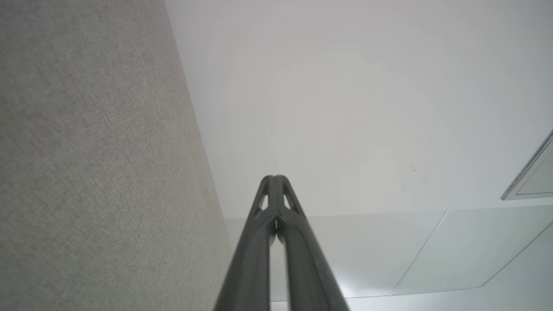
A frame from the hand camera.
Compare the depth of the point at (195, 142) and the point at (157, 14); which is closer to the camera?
the point at (157, 14)
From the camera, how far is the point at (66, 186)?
about 14 cm
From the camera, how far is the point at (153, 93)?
about 25 cm
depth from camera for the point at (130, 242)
about 20 cm
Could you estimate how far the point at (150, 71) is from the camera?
about 25 cm
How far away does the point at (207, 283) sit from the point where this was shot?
about 38 cm
